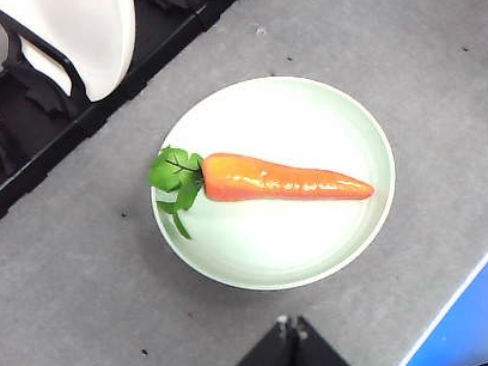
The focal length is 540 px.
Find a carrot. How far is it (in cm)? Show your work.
Location: (233, 177)
Endpoints: (203, 177), (352, 177)
Size in pixels = 352 - 203 = 149 px
True size ≈ 12.3 cm
Depth = focal length · true size / size in pixels = 540 · 12.3 / 149 = 44.6 cm
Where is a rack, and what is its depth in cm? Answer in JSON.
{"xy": [0, 135], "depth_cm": 49.0}
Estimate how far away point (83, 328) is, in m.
0.429
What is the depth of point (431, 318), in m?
0.412
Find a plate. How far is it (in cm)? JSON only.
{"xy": [266, 243], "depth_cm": 44.5}
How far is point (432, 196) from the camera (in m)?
0.455
